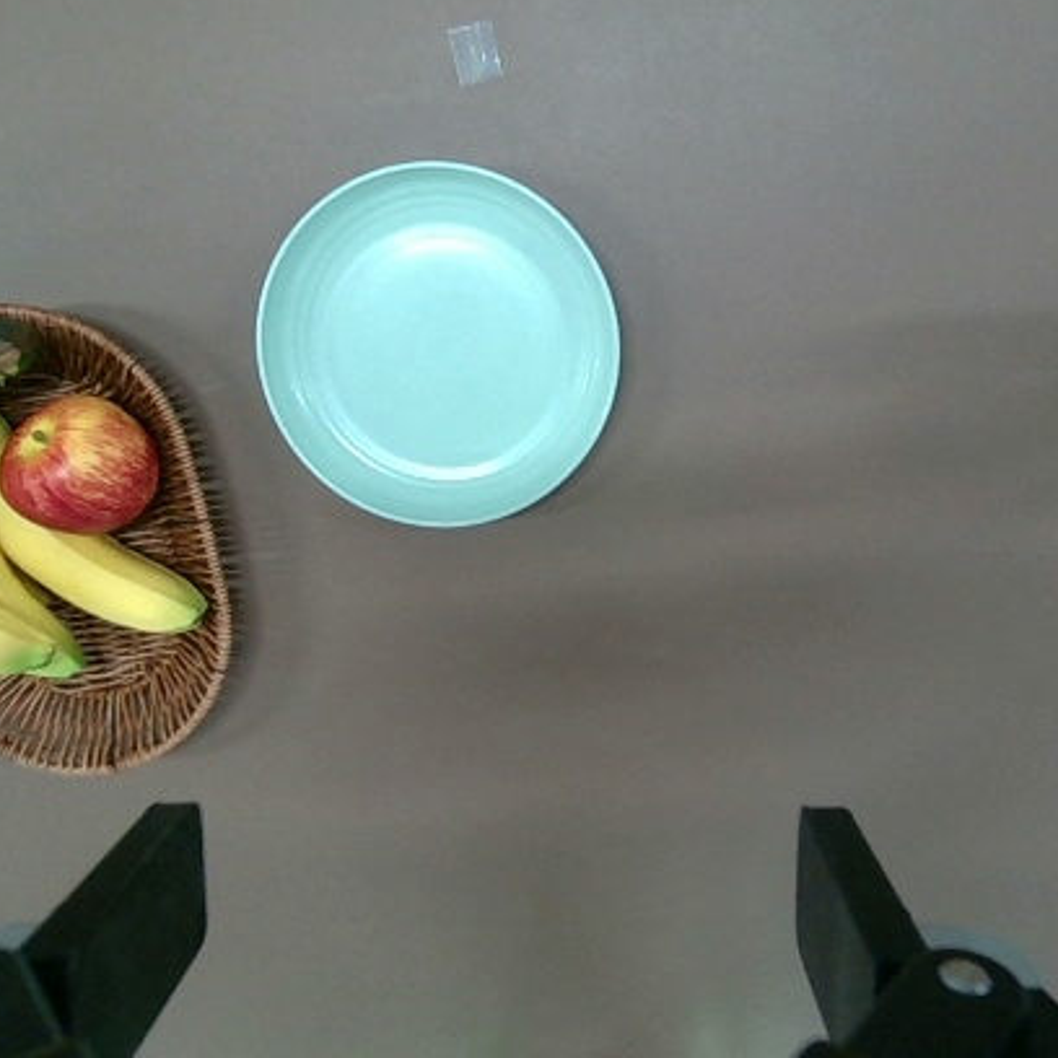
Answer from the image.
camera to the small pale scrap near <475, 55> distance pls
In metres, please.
I'd say 0.535 m.
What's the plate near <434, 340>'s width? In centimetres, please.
Close to 19.9 cm.
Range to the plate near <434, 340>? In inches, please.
It's 22.1 in away.
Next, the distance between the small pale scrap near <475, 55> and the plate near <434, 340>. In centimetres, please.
15.4 cm
